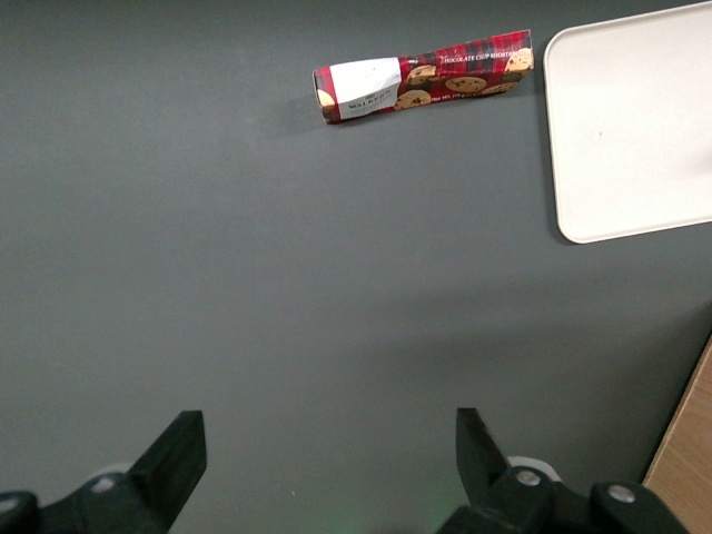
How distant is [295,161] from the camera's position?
0.554 metres

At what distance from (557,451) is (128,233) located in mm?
680

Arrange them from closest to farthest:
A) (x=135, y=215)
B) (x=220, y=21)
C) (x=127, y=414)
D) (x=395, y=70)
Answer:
1. (x=395, y=70)
2. (x=220, y=21)
3. (x=135, y=215)
4. (x=127, y=414)

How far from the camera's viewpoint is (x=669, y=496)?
1.916 feet

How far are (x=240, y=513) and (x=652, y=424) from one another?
625 millimetres

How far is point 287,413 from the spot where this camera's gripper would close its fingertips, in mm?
489

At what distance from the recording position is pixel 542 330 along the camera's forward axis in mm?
597

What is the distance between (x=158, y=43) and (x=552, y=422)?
2.404ft

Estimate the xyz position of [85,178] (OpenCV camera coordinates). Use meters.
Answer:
(-0.357, -0.123, 0.557)

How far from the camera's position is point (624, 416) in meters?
0.623

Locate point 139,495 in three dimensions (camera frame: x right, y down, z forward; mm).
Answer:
(-53, 53, 102)

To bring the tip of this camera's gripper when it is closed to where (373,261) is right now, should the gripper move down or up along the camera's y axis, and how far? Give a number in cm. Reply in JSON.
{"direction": "up", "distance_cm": 6.7}

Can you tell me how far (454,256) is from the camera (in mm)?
577

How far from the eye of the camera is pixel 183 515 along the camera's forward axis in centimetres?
65.3

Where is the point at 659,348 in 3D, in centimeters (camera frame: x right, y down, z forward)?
(42.3, 10.7, 60.4)

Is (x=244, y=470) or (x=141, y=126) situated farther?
(x=244, y=470)

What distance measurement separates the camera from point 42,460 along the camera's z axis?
634mm

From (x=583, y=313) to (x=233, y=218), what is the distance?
49.3cm

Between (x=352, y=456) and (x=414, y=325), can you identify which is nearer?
(x=414, y=325)

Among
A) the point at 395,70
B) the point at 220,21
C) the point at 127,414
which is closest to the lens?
the point at 395,70

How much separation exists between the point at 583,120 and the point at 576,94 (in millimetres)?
34

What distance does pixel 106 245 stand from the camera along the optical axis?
57.3 cm

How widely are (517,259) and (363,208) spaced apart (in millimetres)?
218

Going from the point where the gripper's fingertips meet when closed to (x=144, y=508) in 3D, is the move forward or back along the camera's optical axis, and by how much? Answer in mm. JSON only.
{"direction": "back", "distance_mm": 74}

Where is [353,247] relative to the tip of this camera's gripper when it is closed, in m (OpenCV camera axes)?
(0.004, -0.086, 0.411)

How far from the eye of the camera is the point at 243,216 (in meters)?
0.567

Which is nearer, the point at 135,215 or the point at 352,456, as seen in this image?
the point at 135,215
